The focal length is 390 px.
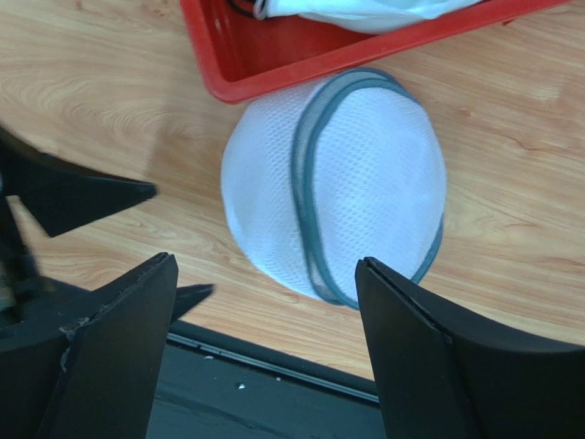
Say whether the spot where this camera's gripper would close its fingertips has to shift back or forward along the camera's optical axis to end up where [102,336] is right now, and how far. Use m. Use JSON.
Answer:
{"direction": "back", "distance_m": 0.066}

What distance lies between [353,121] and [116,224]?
25.0 cm

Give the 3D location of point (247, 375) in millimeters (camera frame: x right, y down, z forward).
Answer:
(-46, 155, 389)

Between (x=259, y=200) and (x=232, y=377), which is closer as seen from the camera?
(x=259, y=200)

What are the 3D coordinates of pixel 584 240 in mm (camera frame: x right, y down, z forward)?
(256, 18, 360)

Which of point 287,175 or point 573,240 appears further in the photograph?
point 573,240

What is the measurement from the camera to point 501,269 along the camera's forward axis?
0.37 meters

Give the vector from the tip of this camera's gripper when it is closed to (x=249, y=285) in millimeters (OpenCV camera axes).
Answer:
(-31, 47, 225)

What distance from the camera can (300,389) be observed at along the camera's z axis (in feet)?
1.28

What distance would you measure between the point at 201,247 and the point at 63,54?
0.22 meters

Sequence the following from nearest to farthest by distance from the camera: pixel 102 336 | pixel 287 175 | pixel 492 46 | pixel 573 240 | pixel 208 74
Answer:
pixel 102 336 → pixel 287 175 → pixel 208 74 → pixel 492 46 → pixel 573 240

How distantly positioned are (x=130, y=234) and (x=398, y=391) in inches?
12.73

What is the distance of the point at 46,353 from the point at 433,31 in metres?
0.28

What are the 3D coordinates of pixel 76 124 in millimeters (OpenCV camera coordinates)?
(-201, -89, 351)

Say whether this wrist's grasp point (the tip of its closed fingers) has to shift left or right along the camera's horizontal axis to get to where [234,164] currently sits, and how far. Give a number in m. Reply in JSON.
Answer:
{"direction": "left", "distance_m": 0.031}

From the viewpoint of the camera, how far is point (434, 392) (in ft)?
0.27

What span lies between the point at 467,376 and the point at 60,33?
0.41 meters

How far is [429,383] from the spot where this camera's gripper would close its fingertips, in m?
0.08

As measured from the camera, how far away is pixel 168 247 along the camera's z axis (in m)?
0.37

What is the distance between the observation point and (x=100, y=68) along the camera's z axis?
342mm

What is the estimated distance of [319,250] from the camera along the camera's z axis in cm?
23.9

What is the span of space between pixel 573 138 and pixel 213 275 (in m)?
0.34

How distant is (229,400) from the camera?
0.39 metres

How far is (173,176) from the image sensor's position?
358 millimetres

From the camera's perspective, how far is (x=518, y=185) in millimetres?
353

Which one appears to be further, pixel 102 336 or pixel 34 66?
pixel 34 66

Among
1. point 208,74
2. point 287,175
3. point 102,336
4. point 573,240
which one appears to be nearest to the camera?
point 102,336
